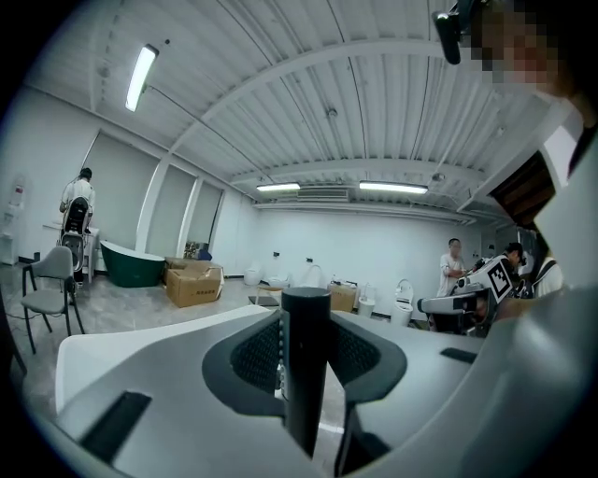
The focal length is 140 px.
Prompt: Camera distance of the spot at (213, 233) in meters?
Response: 3.63

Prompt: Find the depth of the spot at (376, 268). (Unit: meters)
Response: 3.25

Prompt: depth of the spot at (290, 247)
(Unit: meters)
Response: 4.34

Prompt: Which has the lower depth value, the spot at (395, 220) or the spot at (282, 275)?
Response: spot at (395, 220)

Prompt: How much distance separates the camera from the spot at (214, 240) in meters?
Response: 3.62

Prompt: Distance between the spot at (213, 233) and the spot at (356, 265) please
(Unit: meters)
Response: 3.96

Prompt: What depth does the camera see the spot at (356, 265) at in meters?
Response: 3.47

